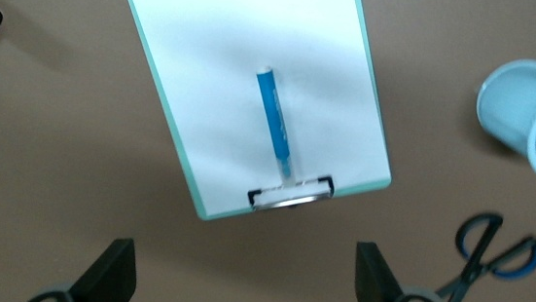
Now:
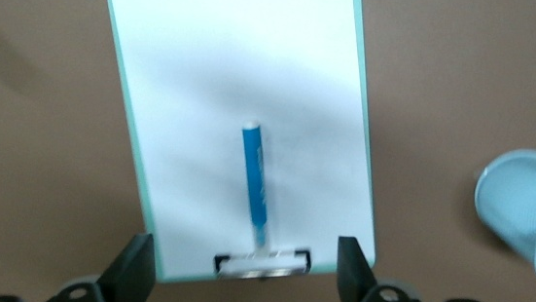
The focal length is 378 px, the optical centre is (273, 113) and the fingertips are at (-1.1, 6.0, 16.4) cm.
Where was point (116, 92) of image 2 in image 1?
[140, 58]
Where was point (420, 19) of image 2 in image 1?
out of view
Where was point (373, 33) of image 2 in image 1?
out of view
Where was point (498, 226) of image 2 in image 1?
[499, 132]
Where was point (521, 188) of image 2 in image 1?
[518, 95]
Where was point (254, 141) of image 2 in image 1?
[269, 84]
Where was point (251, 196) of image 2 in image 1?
[272, 133]
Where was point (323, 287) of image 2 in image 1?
[347, 208]
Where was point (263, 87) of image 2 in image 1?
[270, 35]
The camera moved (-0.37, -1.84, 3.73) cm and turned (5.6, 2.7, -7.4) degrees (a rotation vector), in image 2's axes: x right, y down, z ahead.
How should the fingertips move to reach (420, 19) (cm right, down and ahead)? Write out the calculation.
In image 1: out of view, so can't triangulate
Depth by eye ≈ 32.7 cm
Right of the camera = (x - centre x) × depth / focal length = (420 - 273) × 32.7 / 378 = 12.7 cm
Down from the camera = (y - centre y) × depth / focal length = (19 - 113) × 32.7 / 378 = -8.1 cm
Offset = (right, down, depth) - fingertips = (12.7, -8.1, 32.7) - (-1.1, 6.0, 16.4) = (13.8, -14.1, 16.3) cm
Between the fingers? no
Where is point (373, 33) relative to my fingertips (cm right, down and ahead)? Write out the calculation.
In image 1: out of view, so can't triangulate
Depth by eye ≈ 33.1 cm
Right of the camera = (x - centre x) × depth / focal length = (373 - 273) × 33.1 / 378 = 8.8 cm
Down from the camera = (y - centre y) × depth / focal length = (33 - 113) × 33.1 / 378 = -7.0 cm
Offset = (right, down, depth) - fingertips = (8.8, -7.0, 33.1) - (-1.1, 6.0, 16.4) = (9.9, -13.0, 16.7) cm
Between the fingers? no
